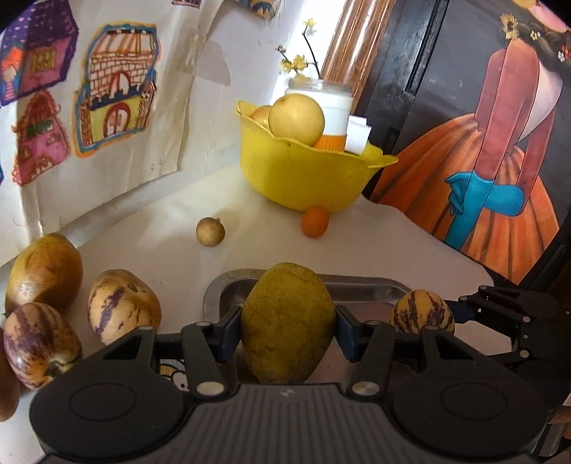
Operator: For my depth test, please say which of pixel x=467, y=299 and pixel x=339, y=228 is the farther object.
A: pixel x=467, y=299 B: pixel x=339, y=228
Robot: B: pixel x=339, y=228
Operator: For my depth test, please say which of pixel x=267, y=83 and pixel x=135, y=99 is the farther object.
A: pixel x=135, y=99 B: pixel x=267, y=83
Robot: B: pixel x=267, y=83
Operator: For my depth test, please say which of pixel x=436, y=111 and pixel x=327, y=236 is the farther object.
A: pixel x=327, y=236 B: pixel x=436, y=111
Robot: B: pixel x=436, y=111
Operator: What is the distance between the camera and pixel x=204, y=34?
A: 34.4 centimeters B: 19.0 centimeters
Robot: B: 19.0 centimeters
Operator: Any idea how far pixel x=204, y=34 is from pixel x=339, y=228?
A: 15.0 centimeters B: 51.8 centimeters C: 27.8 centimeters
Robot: C: 27.8 centimeters
